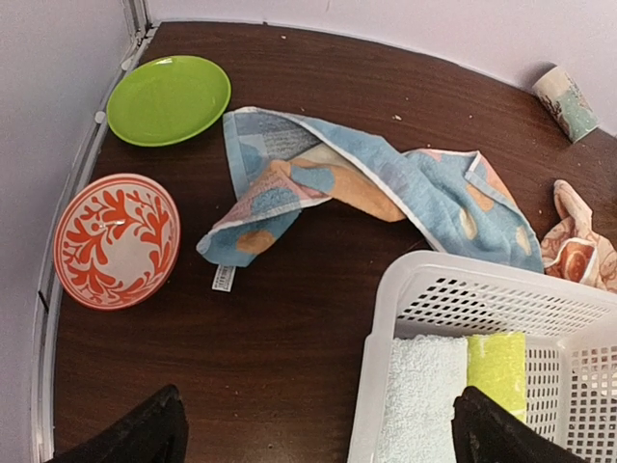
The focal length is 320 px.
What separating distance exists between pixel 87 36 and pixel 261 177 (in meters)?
0.326

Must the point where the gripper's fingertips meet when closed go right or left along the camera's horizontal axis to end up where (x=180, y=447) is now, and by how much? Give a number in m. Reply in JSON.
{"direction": "left", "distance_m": 0.047}

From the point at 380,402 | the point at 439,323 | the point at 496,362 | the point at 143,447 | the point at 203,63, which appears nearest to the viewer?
the point at 143,447

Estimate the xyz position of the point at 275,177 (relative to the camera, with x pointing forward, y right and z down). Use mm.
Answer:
(285, -37, -57)

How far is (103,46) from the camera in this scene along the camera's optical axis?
341 mm

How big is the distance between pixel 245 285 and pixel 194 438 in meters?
0.146

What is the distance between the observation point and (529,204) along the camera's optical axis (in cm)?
39.8

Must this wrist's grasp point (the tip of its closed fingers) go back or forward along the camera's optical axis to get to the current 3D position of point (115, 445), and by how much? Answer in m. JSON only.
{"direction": "back", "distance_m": 0.037}

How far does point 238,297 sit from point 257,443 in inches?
5.15

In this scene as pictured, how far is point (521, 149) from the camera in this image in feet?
1.445

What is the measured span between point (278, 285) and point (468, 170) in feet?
0.918

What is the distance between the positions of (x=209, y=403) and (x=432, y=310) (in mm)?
206

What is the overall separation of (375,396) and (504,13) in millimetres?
606

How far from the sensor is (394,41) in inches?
19.18

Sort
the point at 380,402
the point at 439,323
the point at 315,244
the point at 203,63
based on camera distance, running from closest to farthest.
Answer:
the point at 380,402 → the point at 439,323 → the point at 315,244 → the point at 203,63

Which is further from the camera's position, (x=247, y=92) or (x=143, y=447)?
(x=247, y=92)

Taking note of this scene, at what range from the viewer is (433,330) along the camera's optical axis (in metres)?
0.292

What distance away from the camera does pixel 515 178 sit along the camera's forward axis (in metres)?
0.410

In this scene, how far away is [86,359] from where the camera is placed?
23.0 cm

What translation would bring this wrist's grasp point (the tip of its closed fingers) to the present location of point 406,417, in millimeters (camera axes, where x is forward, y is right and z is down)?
(115, 64, 76)

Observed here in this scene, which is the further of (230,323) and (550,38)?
(550,38)

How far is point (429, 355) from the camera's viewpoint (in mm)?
227

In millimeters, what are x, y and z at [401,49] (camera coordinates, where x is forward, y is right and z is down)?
(468, 142, -321)

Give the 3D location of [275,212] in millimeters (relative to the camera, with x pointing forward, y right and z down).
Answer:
(263, -34, -23)

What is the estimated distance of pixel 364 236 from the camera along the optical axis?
0.326 meters

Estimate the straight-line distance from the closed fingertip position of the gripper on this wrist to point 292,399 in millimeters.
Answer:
185

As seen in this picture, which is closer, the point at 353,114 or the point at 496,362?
the point at 496,362
